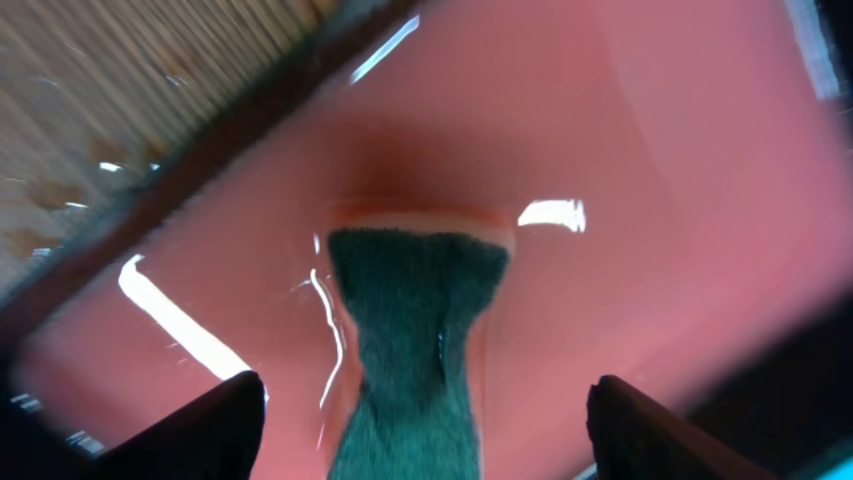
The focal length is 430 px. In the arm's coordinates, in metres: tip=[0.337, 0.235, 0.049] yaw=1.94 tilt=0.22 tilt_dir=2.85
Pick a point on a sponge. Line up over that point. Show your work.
Sponge: at (419, 278)
Going straight down, the gripper lands at: (413, 347)
Gap right in the picture ≈ 0.002 m
Gap up in the picture ≈ 0.019 m
Picture right, in the arm's axes = (cos(yaw), sin(yaw)) = (cos(1.94), sin(1.94)) = (-0.361, 0.933)
Picture up, in the arm's axes = (-sin(yaw), cos(yaw)) = (-0.933, -0.361)
Move = gap right × picture right + gap up × picture up = 0.002 × (-0.361, 0.933) + 0.019 × (-0.933, -0.361) = (-0.018, -0.005) m
Target = tip + move = (0.337, 0.235) + (-0.018, -0.005) = (0.319, 0.230) m
Distance to move = √((-0.018)² + (-0.005)²) = 0.019 m
Lined up before moving (within 0.02 m)? 0.019 < 0.02, so yes
